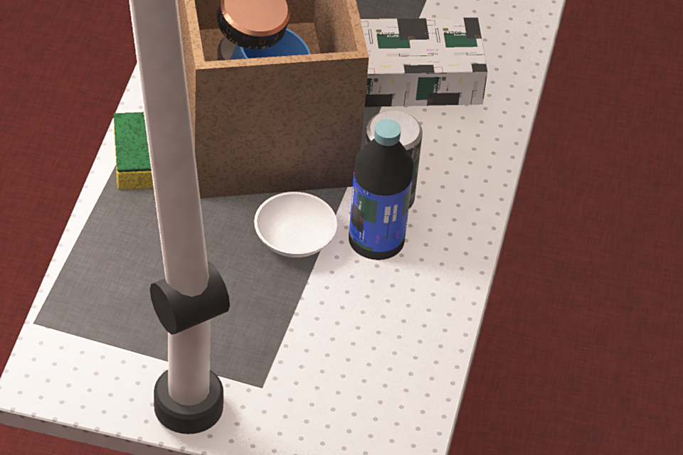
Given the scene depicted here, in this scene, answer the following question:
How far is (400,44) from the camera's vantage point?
2.909 m

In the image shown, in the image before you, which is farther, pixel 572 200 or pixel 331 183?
pixel 572 200

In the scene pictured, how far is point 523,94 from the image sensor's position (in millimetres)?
2949

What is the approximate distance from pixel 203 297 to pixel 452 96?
618 millimetres

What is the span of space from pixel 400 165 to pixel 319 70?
0.144 meters

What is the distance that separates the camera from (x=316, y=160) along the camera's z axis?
109.43 inches

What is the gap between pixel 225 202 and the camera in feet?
9.174

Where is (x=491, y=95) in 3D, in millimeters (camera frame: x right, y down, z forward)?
(190, -168, 2944)

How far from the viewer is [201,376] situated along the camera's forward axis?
251.9 centimetres

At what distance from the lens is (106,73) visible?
396.0 cm

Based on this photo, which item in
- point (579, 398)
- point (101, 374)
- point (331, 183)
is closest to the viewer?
point (101, 374)

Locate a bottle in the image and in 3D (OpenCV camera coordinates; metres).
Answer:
(380, 194), at (0.045, -0.038, 2.664)

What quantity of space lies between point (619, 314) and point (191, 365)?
4.326 feet

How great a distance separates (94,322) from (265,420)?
0.785ft

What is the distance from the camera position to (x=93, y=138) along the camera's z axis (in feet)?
12.654

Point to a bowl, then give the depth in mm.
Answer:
(295, 224), 2774 mm

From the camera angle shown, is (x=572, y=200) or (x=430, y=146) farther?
(x=572, y=200)

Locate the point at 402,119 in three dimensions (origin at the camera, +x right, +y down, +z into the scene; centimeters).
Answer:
(7.2, -12.8, 273.7)

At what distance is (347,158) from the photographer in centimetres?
278.6
